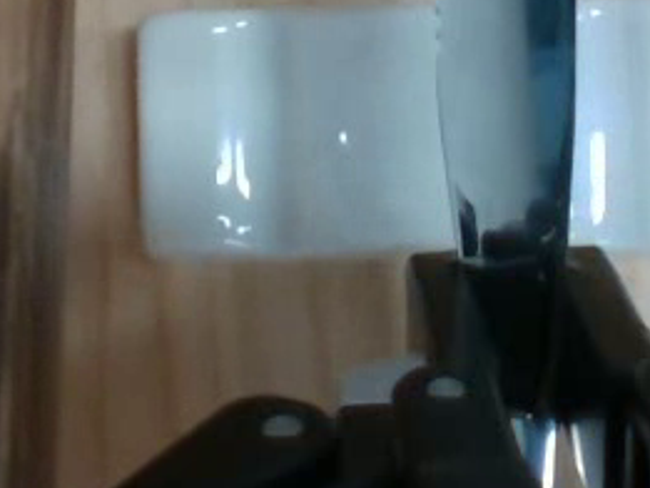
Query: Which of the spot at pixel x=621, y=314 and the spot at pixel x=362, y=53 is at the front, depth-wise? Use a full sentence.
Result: Measured from the camera, the closer of the spot at pixel x=621, y=314 and the spot at pixel x=362, y=53 is the spot at pixel x=621, y=314.
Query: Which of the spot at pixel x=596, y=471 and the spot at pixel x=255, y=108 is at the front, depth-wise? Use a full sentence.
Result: Measured from the camera, the closer of the spot at pixel x=596, y=471 and the spot at pixel x=255, y=108 is the spot at pixel x=596, y=471.
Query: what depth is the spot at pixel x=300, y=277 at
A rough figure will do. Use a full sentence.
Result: In camera coordinates, the spot at pixel x=300, y=277 has a depth of 266 mm.
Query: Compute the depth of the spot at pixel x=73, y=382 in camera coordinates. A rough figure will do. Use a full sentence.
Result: Relative to the camera, the spot at pixel x=73, y=382 sits at a depth of 270 mm.
